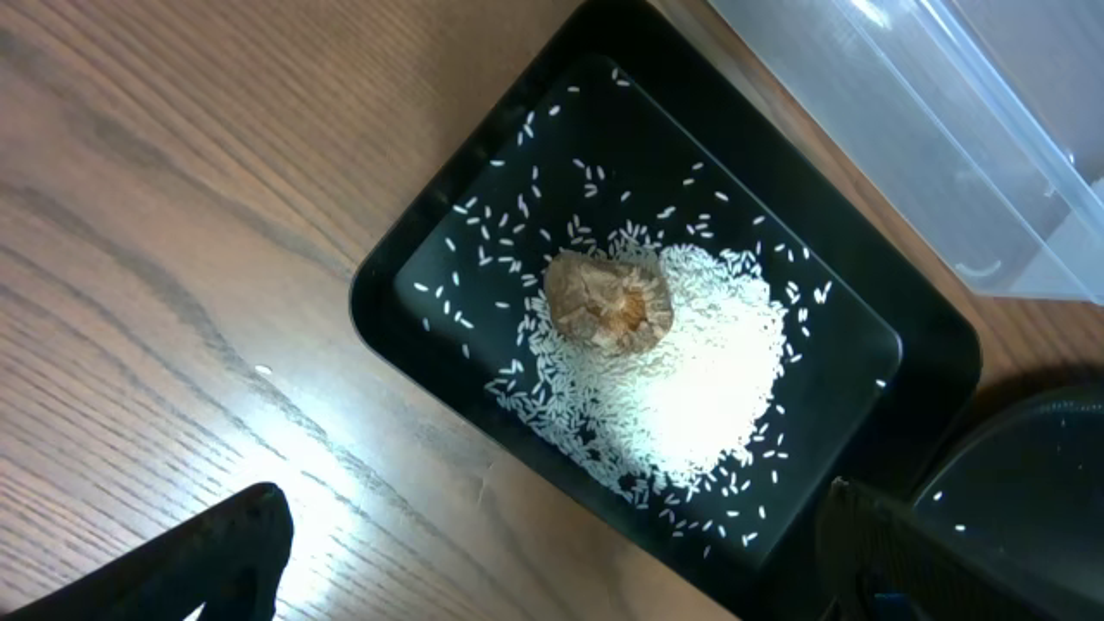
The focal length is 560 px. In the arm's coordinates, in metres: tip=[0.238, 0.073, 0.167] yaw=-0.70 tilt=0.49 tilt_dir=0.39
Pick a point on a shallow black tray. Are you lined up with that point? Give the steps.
Shallow black tray: pixel (661, 123)
Going straight down, the gripper lands at: (465, 374)
Gap right in the image ≈ 0.097 m
Gap up in the image ≈ 0.124 m
Image right, in the arm's axes = (cos(yaw), sin(yaw)) = (cos(-0.70), sin(-0.70)) = (0.765, -0.644)
Image up, in the arm's axes = (-sin(yaw), cos(yaw)) = (0.644, 0.765)
Move = gap right × image right + gap up × image up = 0.097 × (0.765, -0.644) + 0.124 × (0.644, 0.765) = (0.154, 0.032) m
Target = tip + move = (0.238, 0.073) + (0.154, 0.032) = (0.392, 0.105) m
Distance to move = √(0.154² + 0.032²) = 0.157 m
Lined up (within 0.02 m)? 0.157 ≥ 0.02, so no
